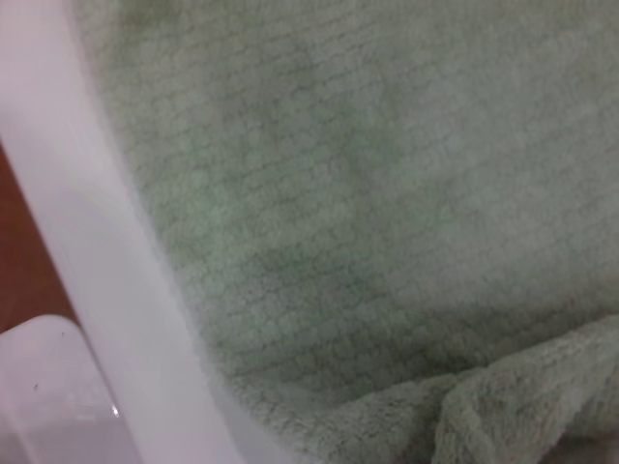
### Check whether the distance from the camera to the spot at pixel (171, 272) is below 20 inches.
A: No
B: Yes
B

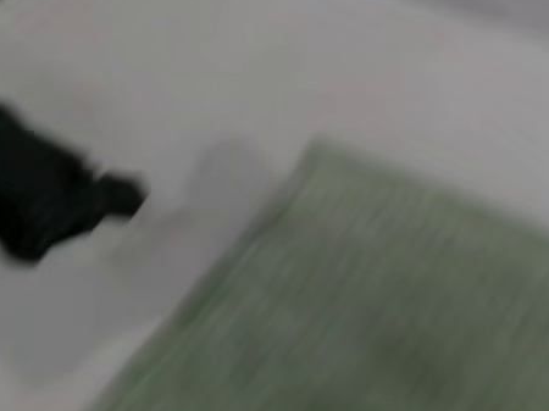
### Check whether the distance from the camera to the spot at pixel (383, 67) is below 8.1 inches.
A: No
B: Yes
A

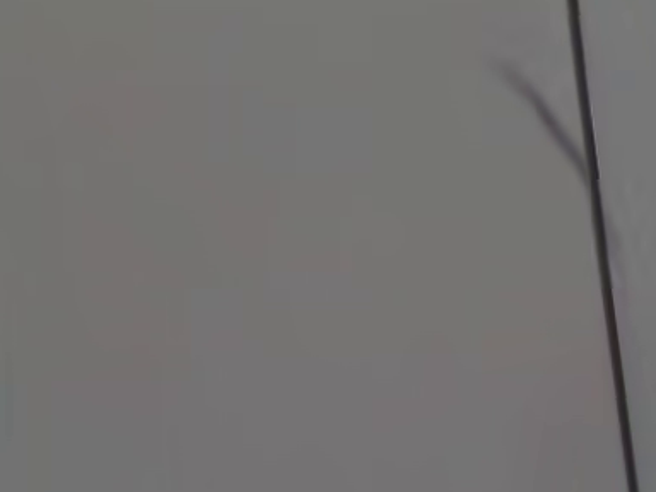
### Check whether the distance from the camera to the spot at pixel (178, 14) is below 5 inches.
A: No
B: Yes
A

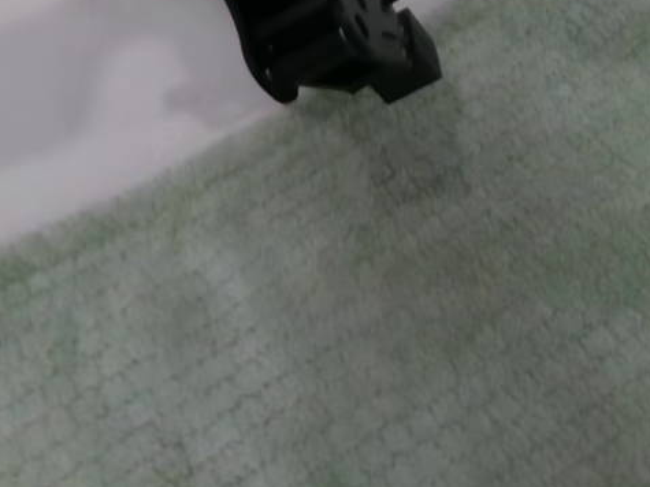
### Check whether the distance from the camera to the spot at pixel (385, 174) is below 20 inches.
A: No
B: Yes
B

